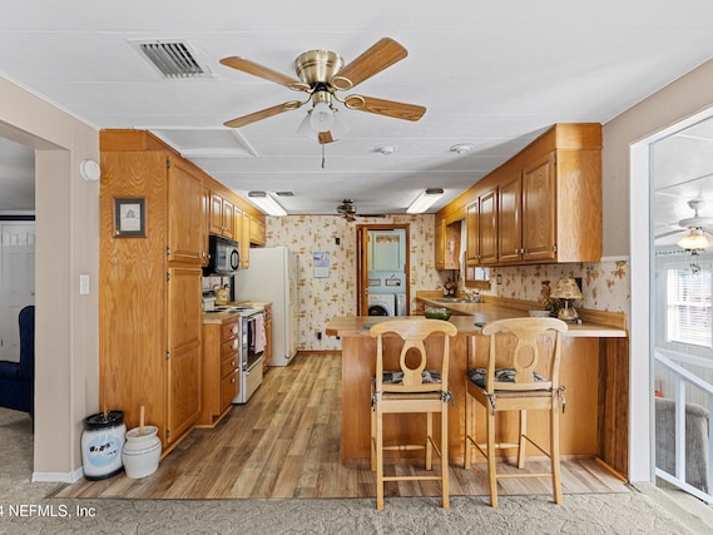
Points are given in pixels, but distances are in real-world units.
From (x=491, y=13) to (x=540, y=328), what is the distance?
1604 mm

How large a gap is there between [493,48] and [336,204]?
400 cm

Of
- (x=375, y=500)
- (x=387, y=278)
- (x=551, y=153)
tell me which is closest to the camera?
(x=375, y=500)

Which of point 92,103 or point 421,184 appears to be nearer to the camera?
point 92,103

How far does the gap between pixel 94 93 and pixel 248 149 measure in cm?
114

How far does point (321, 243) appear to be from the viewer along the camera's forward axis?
21.6 ft

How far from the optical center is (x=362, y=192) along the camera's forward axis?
4.91m

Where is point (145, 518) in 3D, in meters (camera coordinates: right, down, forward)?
(-1.15, 1.37, 2.21)

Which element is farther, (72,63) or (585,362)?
(585,362)

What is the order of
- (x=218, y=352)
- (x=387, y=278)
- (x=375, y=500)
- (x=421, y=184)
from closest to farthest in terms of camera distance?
(x=375, y=500) < (x=218, y=352) < (x=421, y=184) < (x=387, y=278)

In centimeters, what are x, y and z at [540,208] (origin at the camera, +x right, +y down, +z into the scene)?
(135, -43, 293)

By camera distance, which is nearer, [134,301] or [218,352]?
[134,301]

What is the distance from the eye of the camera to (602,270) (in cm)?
278

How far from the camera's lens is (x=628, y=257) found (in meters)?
2.47

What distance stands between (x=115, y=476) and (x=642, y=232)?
3679mm

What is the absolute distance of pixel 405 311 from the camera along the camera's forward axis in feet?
21.8

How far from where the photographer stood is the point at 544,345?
282cm

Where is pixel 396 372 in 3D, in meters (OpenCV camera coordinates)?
(0.27, 0.70, 2.67)

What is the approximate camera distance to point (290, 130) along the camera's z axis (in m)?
2.84

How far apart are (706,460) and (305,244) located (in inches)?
209

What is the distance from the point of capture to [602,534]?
2050 mm

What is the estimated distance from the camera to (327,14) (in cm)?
157

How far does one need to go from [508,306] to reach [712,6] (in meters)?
3.32
